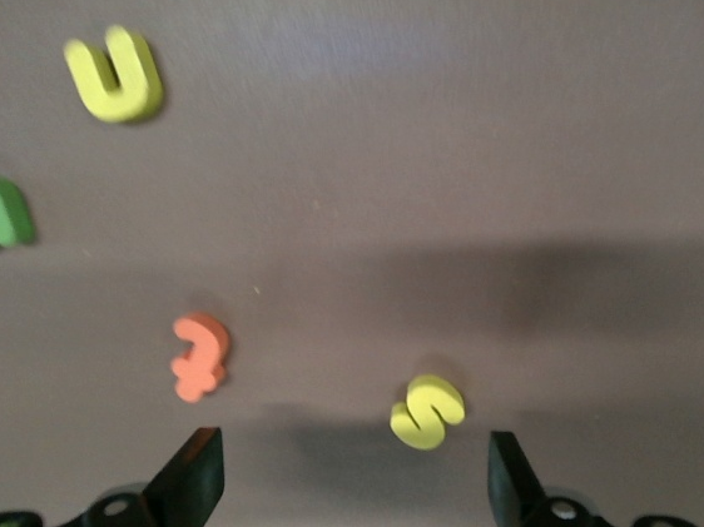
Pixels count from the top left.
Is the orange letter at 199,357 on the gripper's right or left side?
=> Left.
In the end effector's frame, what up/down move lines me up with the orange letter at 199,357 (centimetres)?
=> 2.8 cm up.
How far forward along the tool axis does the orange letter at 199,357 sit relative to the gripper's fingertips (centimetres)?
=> Around 0.9 cm.
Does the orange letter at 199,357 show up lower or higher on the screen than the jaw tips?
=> Higher.
